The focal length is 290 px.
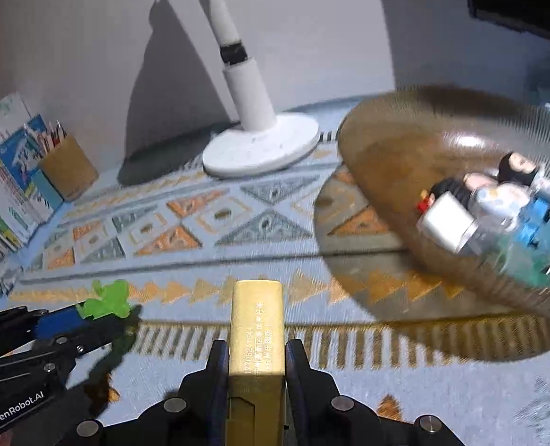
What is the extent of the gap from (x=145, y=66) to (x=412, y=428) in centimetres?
53.7

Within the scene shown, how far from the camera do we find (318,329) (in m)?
0.168

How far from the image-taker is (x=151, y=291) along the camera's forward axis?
232 millimetres

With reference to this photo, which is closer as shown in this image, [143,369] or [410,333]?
[410,333]

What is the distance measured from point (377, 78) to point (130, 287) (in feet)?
1.396

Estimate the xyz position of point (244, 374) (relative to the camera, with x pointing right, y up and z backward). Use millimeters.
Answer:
(-11, -57, -99)

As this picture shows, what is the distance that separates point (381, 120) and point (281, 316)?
0.209 m

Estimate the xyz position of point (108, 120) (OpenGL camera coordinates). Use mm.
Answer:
(-314, 215, -477)

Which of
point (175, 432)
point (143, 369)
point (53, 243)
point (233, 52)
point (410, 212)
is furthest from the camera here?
point (53, 243)

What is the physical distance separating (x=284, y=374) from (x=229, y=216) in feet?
0.654

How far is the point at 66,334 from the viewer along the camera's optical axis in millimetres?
129

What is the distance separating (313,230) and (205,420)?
0.611 ft

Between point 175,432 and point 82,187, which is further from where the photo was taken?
point 82,187

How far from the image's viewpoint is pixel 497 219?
0.159 meters

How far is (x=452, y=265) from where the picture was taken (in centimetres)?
11.1

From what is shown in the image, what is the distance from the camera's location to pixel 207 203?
0.313m

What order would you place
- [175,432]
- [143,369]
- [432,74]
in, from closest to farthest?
[175,432], [143,369], [432,74]

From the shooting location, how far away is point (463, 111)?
0.248 m

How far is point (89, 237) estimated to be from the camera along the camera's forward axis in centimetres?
35.2

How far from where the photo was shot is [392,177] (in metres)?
0.237

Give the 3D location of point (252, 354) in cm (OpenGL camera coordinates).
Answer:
(-0.8, -5.2, -10.6)

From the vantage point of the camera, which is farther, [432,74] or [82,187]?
[82,187]

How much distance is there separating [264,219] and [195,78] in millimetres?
306
